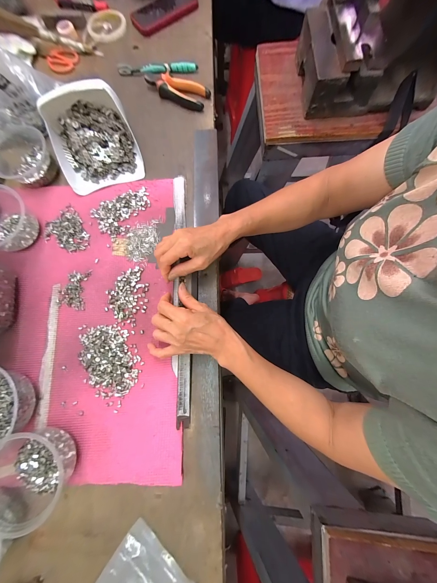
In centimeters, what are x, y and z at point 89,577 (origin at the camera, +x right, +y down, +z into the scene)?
(-18.1, 40.2, 29.3)

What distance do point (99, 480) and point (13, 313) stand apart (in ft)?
1.015

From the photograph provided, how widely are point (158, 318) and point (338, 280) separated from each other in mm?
282

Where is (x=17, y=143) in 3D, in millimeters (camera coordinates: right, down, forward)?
(-447, -328, 461)

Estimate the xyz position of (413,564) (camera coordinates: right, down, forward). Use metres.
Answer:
(0.296, 0.414, 0.316)

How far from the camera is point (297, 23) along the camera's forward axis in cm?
92.3

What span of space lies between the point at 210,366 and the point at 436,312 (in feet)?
0.945

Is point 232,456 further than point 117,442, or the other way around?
point 232,456

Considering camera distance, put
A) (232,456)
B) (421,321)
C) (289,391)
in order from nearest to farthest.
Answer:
(421,321) → (289,391) → (232,456)

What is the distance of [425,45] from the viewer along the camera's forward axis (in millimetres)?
396

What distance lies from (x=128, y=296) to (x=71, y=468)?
26.3cm

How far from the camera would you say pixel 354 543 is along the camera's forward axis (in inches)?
12.55

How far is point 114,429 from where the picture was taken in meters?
0.327

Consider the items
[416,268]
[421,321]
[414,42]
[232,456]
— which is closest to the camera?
[421,321]

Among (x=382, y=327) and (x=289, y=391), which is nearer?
(x=382, y=327)

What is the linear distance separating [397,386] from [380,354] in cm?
3.3

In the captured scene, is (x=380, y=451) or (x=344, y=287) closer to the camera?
(x=380, y=451)

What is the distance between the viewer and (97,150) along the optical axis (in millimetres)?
405

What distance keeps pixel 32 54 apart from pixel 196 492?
39.48 inches

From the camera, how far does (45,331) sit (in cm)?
36.9

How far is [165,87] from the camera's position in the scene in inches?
18.08

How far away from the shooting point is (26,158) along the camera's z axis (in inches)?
16.95

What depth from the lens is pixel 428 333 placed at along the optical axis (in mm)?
187
